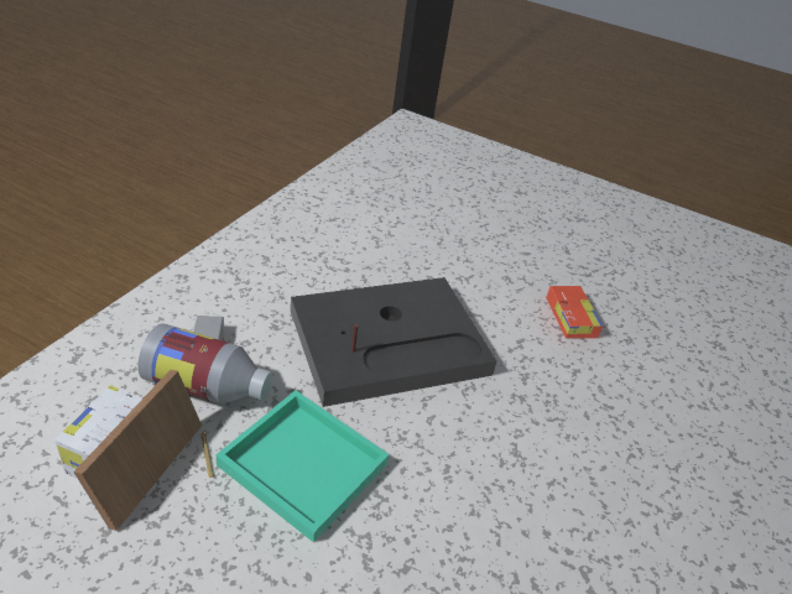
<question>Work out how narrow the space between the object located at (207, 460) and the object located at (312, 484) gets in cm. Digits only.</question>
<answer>0.5</answer>
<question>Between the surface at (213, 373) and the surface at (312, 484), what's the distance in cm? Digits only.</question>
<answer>14.6</answer>
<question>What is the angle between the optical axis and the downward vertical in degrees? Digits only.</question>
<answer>50</answer>
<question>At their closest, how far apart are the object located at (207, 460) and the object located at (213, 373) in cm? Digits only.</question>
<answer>3.2</answer>
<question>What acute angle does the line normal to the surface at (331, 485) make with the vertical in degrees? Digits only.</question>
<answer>0</answer>
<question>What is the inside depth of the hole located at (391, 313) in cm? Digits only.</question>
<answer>1.5</answer>
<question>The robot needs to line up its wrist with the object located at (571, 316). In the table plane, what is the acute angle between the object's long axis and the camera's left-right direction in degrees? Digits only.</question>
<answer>81</answer>
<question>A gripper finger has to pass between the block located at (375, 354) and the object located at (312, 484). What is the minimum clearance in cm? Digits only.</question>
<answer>1.3</answer>
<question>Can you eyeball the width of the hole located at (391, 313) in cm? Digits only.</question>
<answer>2.7</answer>
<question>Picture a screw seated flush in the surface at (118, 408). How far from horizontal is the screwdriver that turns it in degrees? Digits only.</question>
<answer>90</answer>
